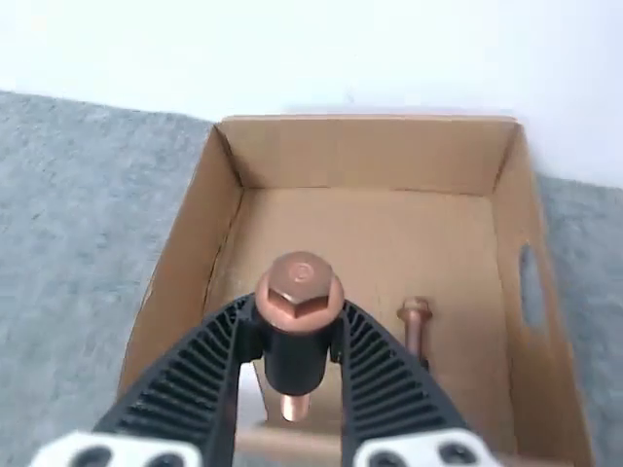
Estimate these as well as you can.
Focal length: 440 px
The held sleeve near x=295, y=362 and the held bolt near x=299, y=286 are 2.3 centimeters apart.
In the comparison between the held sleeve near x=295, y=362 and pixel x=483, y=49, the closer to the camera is the held sleeve near x=295, y=362.
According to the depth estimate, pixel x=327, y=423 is 24.1 centimeters from the camera.
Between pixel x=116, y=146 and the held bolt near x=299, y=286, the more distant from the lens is pixel x=116, y=146.
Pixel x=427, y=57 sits 28.6 centimeters from the camera.
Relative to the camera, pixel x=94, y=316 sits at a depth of 29.4 centimeters.
